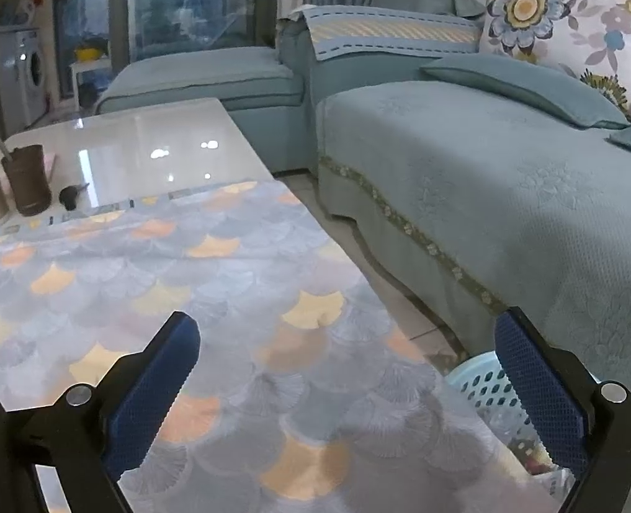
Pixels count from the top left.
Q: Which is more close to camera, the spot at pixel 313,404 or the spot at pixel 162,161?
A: spot at pixel 313,404
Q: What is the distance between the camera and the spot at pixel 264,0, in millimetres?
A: 1974
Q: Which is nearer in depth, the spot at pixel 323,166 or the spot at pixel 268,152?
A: spot at pixel 323,166
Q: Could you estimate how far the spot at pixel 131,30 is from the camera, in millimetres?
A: 1797
